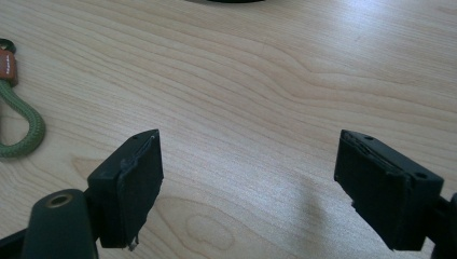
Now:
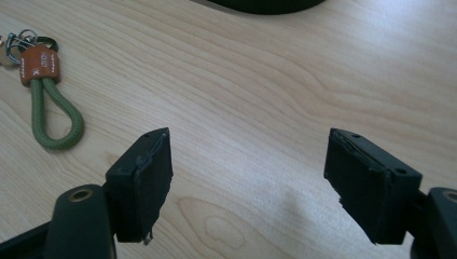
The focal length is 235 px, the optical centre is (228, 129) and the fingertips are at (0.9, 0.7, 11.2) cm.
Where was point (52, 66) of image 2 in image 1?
[7, 68]
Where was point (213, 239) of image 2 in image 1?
[197, 240]
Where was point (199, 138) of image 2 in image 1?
[176, 131]
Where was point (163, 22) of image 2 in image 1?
[132, 16]
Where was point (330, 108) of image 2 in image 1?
[315, 89]
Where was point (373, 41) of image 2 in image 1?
[352, 21]
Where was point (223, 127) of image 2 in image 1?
[202, 118]
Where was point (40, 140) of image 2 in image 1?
out of view
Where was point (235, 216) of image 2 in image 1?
[221, 212]
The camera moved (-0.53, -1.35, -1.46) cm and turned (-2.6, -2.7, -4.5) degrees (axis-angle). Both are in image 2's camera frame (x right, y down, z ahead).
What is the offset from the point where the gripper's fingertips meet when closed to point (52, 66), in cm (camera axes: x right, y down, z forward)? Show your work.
In image 1: (7, 68)
Lens distortion: small
Without the rotation = (7, 68) rotated by (2.6, 2.7, 4.5) degrees = (30, 43)
Disparity in y = 43 - 66 = -23 px
Pixels from centre = 43 - 129 = -86 px
Depth = (focal length · move down - pixels from centre · move ahead) / disparity = (235 · (-1.35) - (-86) · (-1.46)) / (-23) = (-317.25 - 125.56) / (-23) = -442.81 / (-23) = 19.3 cm
Right of the camera = (x - centre x) · depth / focal length = (52 - 228) · 19.3 / 235 = -14.5 cm
Down from the camera = (y - centre y) · depth / focal length = (66 - 129) · 19.3 / 235 = -5.2 cm
Offset = (right, down, depth) - fingertips = (-14.5, -5.2, 19.3) - (0.9, 0.7, 11.2) = (-15.4, -5.9, 8.1) cm
Between the fingers? no
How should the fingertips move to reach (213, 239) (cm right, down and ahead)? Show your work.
In image 1: (197, 240)
Lens distortion: small
Without the rotation = (197, 240) rotated by (2.6, 2.7, 4.5) degrees = (201, 224)
Disparity in y = 224 - 239 = -15 px
Pixels from centre = 224 - 129 = 95 px
Depth = (focal length · move down - pixels from centre · move ahead) / disparity = (235 · (-1.35) - 95 · (-1.46)) / (-15) = (-317.25 - (-138.7)) / (-15) = -178.55 / (-15) = 11.9 cm
Right of the camera = (x - centre x) · depth / focal length = (213 - 228) · 11.9 / 235 = -0.8 cm
Down from the camera = (y - centre y) · depth / focal length = (239 - 129) · 11.9 / 235 = 5.6 cm
Offset = (right, down, depth) - fingertips = (-0.8, 5.6, 11.9) - (0.9, 0.7, 11.2) = (-1.7, 4.9, 0.7) cm
Between the fingers? no
